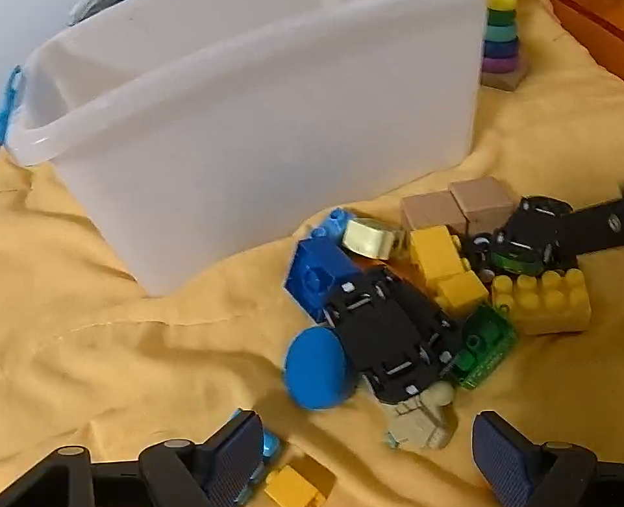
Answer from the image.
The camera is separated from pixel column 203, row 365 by 0.220 metres.
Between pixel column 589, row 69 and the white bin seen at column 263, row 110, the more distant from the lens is pixel column 589, row 69.
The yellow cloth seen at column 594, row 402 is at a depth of 0.179 metres.
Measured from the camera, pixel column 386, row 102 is 0.244 metres away.
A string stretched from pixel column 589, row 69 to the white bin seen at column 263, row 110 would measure 0.313 metres.
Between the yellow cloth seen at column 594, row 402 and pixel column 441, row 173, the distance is 0.170 metres.
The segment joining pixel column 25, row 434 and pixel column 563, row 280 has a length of 0.294 metres.
